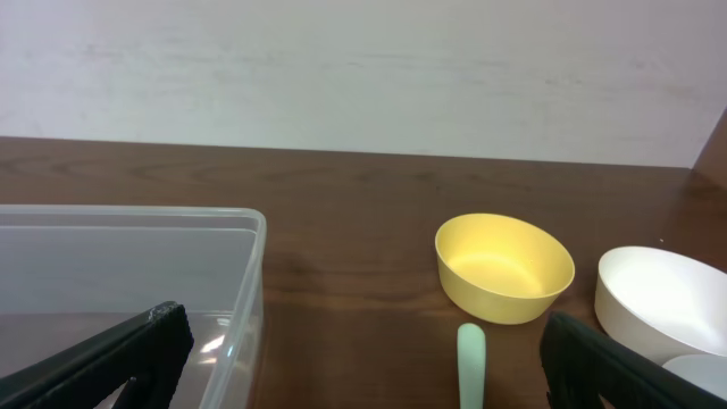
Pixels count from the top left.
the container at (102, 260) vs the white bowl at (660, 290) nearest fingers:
The container
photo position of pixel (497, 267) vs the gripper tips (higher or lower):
Higher
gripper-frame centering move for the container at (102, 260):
19.8 cm to the left; 8.5 cm down
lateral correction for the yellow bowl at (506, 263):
Right
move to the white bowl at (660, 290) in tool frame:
27.3 cm to the right; 14.0 cm down; 20.0 cm forward
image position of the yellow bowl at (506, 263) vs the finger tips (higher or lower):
Higher
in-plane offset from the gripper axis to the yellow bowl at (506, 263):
15.0 cm to the right; 14.4 cm down
